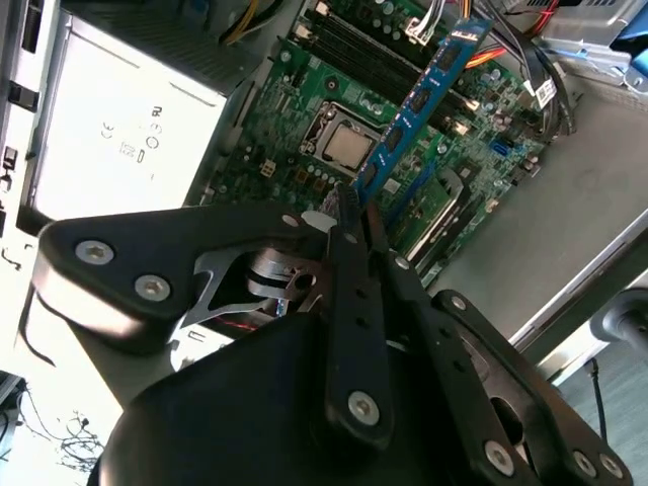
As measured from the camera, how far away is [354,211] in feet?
0.49

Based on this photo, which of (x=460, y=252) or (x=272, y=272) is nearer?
(x=272, y=272)

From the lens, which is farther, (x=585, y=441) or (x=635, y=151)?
(x=635, y=151)

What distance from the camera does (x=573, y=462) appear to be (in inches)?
3.10

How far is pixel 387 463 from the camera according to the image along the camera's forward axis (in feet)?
0.22

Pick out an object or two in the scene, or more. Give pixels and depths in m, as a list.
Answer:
- stick (420, 101): 0.158 m
- processor socket (346, 145): 0.353 m

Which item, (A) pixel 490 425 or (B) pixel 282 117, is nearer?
(A) pixel 490 425

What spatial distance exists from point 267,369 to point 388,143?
0.12 m

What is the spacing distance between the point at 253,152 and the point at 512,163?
9.33 inches

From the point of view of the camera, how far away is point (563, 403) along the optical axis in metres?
0.10

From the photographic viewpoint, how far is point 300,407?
6.9cm

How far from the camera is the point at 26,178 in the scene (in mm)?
215

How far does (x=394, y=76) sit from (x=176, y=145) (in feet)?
0.63

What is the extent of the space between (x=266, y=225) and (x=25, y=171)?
17.9 centimetres

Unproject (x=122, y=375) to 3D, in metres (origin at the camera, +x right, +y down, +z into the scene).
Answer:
(-0.035, 0.024, 0.069)

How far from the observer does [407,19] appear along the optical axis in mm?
303

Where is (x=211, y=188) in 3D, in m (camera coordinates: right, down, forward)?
(-0.106, -0.048, 0.381)

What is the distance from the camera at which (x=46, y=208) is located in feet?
0.76
